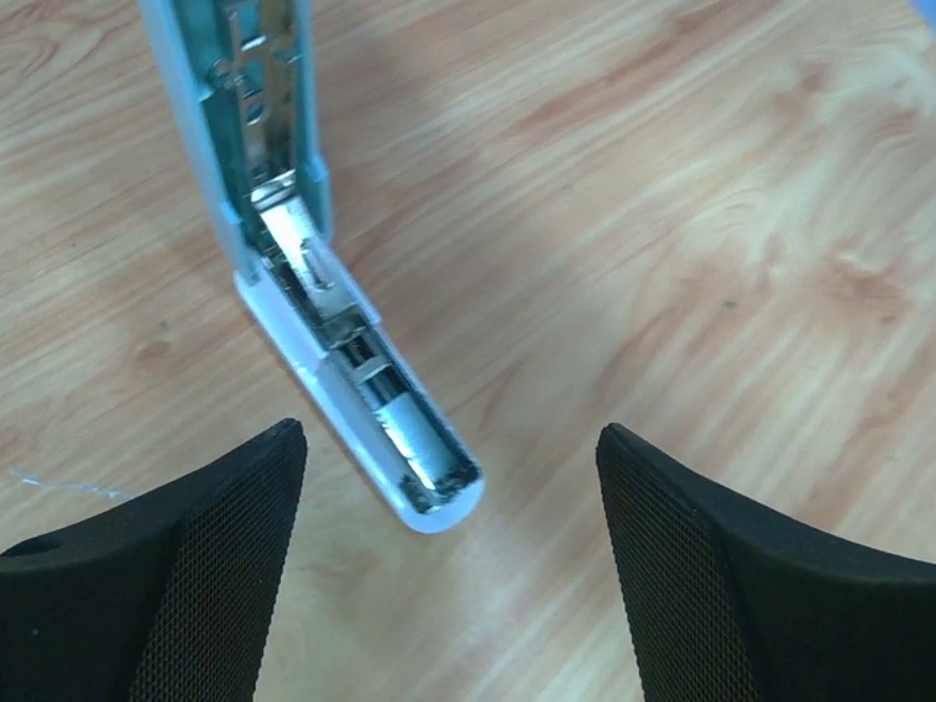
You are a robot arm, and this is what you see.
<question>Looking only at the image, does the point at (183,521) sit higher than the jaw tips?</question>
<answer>No.</answer>
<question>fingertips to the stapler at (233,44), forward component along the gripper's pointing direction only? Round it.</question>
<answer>4 centimeters.</answer>
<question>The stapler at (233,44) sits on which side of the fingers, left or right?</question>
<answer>Left.</answer>
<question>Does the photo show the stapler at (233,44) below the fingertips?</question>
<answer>No.</answer>
